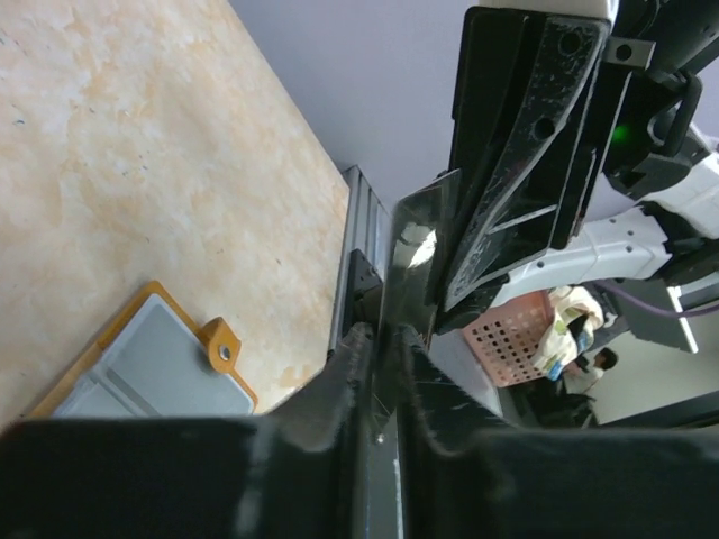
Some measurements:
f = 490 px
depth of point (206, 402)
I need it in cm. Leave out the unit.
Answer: 26.8
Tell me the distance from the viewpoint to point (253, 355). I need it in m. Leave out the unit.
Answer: 0.343
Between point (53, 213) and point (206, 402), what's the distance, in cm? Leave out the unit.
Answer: 12.3
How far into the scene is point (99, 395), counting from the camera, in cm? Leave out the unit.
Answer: 21.4
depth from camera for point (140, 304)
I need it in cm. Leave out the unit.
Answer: 25.9
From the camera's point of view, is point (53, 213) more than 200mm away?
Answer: Yes
